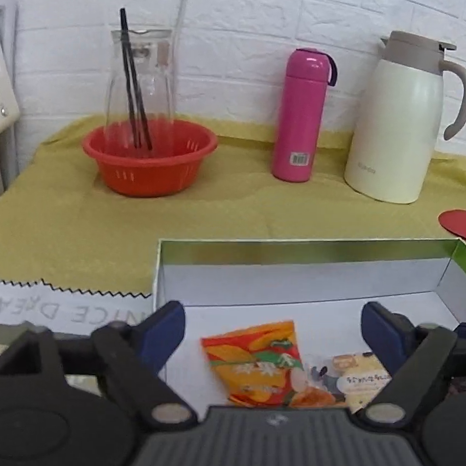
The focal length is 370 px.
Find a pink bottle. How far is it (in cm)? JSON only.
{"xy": [311, 71], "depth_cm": 48.2}
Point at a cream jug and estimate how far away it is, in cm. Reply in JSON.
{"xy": [395, 135], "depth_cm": 50.6}
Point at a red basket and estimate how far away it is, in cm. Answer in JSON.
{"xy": [169, 174], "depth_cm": 42.9}
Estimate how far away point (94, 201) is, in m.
0.412
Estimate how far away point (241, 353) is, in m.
0.241
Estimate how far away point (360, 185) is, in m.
0.559
